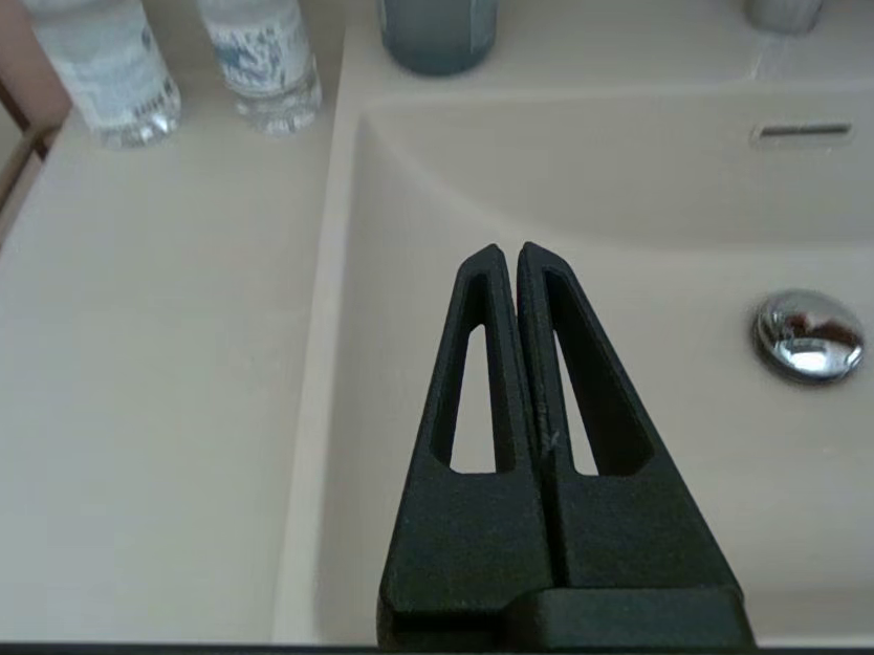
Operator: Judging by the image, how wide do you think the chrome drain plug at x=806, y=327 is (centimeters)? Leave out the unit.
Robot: 6.9
